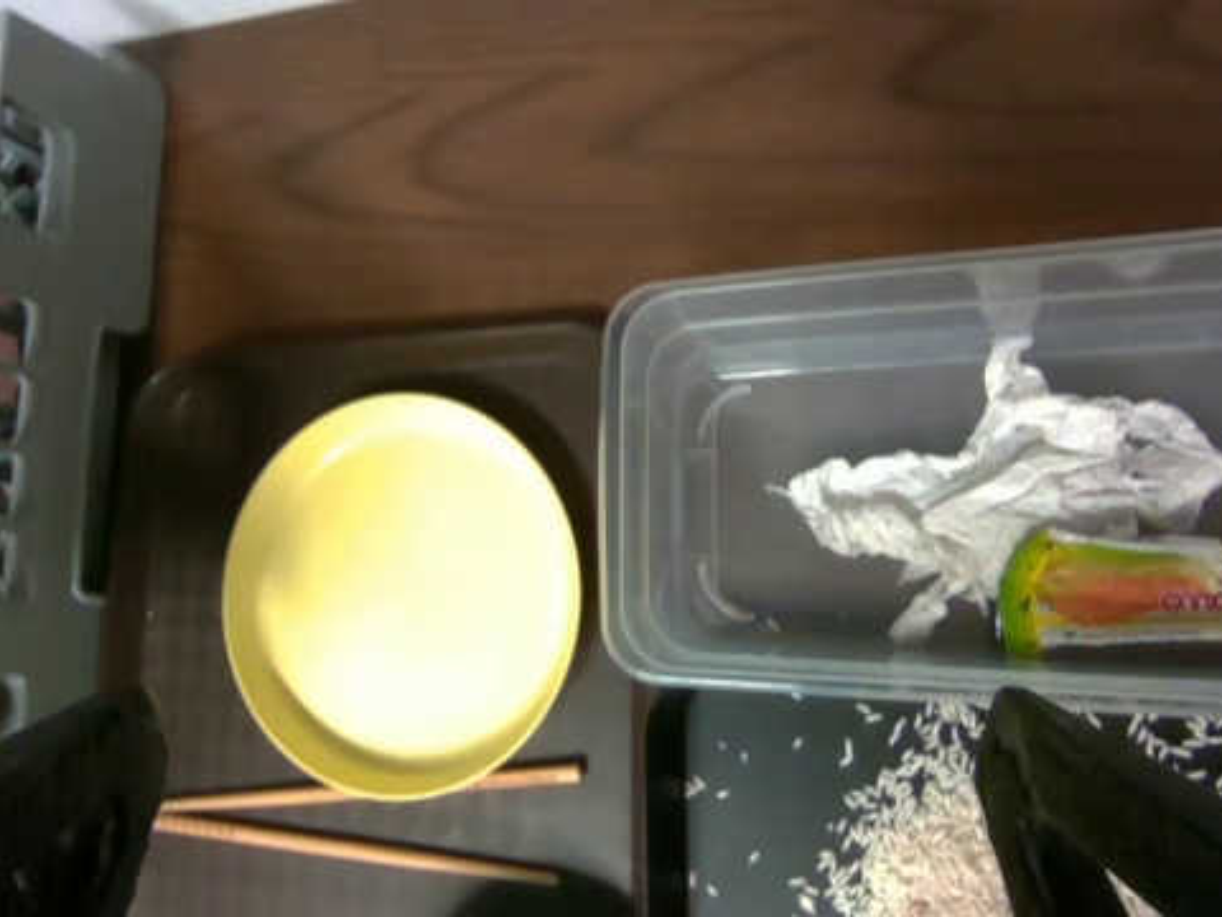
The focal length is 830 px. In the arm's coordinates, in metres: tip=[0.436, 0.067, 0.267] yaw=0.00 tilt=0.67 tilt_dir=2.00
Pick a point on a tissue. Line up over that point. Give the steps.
Tissue: pixel (1090, 467)
Where the gripper would land: (739, 657)
Offset right in the image: about 0.121 m
Offset up in the image: about 0.065 m
Image right, in the arm's axes = (cos(yaw), sin(yaw)) = (cos(0.00), sin(0.00)) = (1.000, 0.000)
Image up, in the arm's axes = (-sin(yaw), cos(yaw)) = (0.000, 1.000)
Move = offset right * image right + offset up * image up = 0.121 * (1.000, 0.000) + 0.065 * (0.000, 1.000) = (0.121, 0.065) m
Target = tip + move = (0.436, 0.067) + (0.121, 0.065) = (0.557, 0.132) m
Length of the move = sqrt(0.121^2 + 0.065^2) = 0.137 m
Lined up before moving (within 0.02 m)? 0.137 >= 0.02, so no
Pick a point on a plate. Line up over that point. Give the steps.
Plate: pixel (400, 574)
Where the gripper would land: (739, 657)
Offset right in the image: about -0.171 m
Offset up in the image: about 0.030 m
Image right, in the arm's axes = (cos(yaw), sin(yaw)) = (cos(0.00), sin(0.00)) = (1.000, 0.000)
Image up, in the arm's axes = (-sin(yaw), cos(yaw)) = (0.000, 1.000)
Move = offset right * image right + offset up * image up = -0.171 * (1.000, 0.000) + 0.030 * (0.000, 1.000) = (-0.171, 0.030) m
Target = tip + move = (0.436, 0.067) + (-0.171, 0.030) = (0.265, 0.097) m
Length of the move = sqrt((-0.171)^2 + 0.030^2) = 0.174 m
Lined up before moving (within 0.02 m)? 0.174 >= 0.02, so no
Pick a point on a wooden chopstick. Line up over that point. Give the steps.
Wooden chopstick: pixel (281, 839)
Where the gripper would land: (739, 657)
Offset right in the image: about -0.234 m
Offset up in the image: about -0.099 m
Image right, in the arm's axes = (cos(yaw), sin(yaw)) = (cos(0.00), sin(0.00)) = (1.000, 0.000)
Image up, in the arm's axes = (-sin(yaw), cos(yaw)) = (0.000, 1.000)
Move = offset right * image right + offset up * image up = -0.234 * (1.000, 0.000) + (-0.099) * (0.000, 1.000) = (-0.234, -0.099) m
Target = tip + move = (0.436, 0.067) + (-0.234, -0.099) = (0.202, -0.032) m
Length of the move = sqrt((-0.234)^2 + (-0.099)^2) = 0.254 m
Lined up before moving (within 0.02 m)? 0.254 >= 0.02, so no
